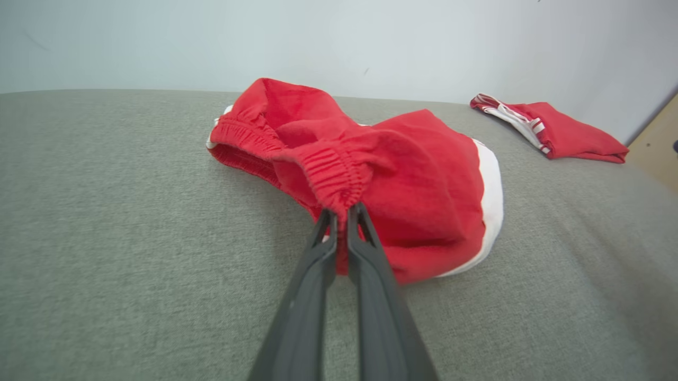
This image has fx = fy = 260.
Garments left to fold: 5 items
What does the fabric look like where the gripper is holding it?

It is gathered into small, tight ruffles.

Is the gathered elastic waistband at (335, 175) nearer the camera than the spot at (571, 308), or is it the reverse?

I'd say the gathered elastic waistband at (335, 175).

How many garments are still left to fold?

There are 5 items left to fold.

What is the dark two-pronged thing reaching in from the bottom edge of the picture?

A gripper

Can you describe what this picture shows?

A dark gripper is pinching a crumpled red garment with white trim on a grey-green surface, with a folded red and white cloth item further back on the right.

